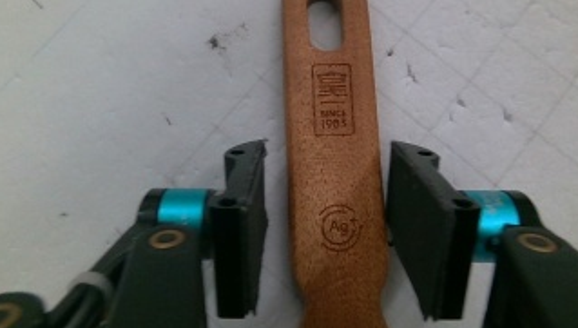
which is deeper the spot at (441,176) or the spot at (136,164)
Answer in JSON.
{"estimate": "spot at (136,164)"}
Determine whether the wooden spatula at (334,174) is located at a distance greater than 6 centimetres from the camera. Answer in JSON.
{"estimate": true}
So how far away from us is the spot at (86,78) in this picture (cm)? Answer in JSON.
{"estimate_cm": 11.7}
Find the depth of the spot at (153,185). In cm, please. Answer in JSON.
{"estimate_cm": 11.2}
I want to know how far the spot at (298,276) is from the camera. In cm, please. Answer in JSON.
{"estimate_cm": 10.0}
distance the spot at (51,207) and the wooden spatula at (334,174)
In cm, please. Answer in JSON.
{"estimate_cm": 8.0}
